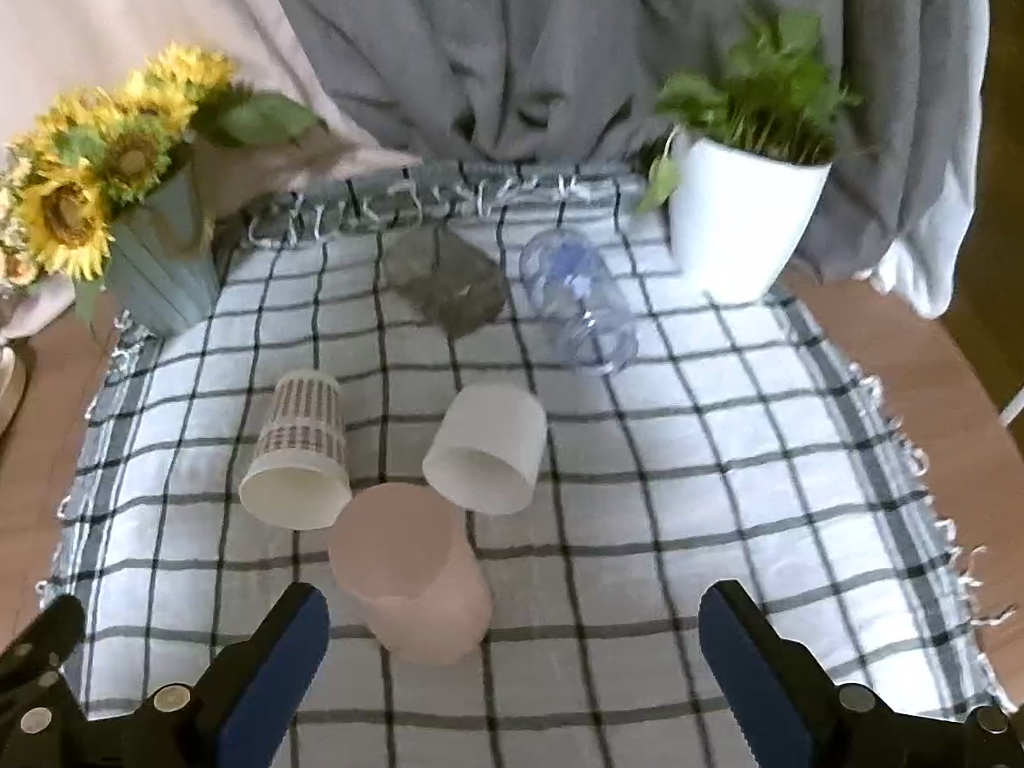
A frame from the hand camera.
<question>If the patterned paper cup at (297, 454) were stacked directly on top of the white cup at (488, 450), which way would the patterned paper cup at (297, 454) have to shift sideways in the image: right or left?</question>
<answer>Right</answer>
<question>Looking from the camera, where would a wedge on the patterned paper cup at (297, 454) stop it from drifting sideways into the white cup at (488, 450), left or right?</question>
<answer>Right</answer>
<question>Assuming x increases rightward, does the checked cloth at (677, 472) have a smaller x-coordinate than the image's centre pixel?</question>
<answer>No</answer>
